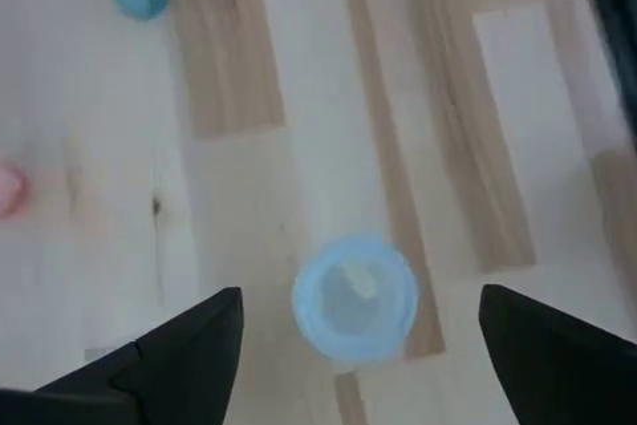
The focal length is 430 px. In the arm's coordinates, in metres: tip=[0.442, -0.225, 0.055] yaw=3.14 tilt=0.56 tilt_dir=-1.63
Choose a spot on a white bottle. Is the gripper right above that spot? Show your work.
White bottle: pixel (354, 303)
Where the gripper would land: (362, 306)
Error right in the picture ~ -0.002 m
Error up in the picture ~ 0.001 m
Picture right, in the arm's axes = (cos(yaw), sin(yaw)) = (cos(3.14), sin(3.14)) = (-1.000, 0.002)
Picture up, in the arm's axes = (-sin(yaw), cos(yaw)) = (-0.002, -1.000)
Move = error right * picture right + error up * picture up = -0.002 * (-1.000, 0.002) + 0.001 * (-0.002, -1.000) = (0.002, -0.001) m
Target = tip + move = (0.442, -0.225) + (0.002, -0.001) = (0.444, -0.226) m
Length of the move = sqrt(0.002**2 + (-0.001)**2) = 0.002 m
Lined up (within 0.02 m)? 0.002 < 0.02, so yes
